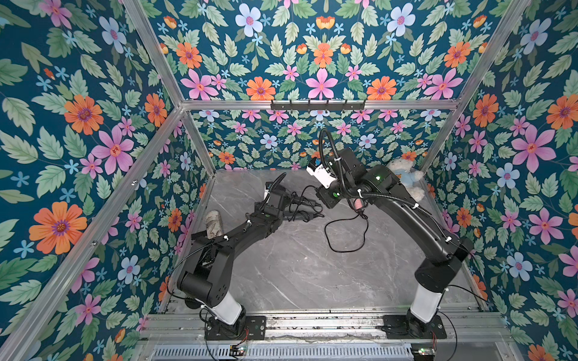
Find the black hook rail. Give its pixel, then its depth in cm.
(290, 106), 93.4 cm
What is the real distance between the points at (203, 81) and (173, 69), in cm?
11.0
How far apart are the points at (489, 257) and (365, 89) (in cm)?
81.3
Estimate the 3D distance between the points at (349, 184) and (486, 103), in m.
0.712
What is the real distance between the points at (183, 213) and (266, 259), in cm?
45.3
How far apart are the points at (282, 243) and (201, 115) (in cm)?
68.6
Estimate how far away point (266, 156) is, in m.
1.195
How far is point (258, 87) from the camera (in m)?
0.904
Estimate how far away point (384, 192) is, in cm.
47.4
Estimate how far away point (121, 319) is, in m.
0.677
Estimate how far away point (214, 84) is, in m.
0.890
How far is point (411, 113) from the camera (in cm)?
100.0
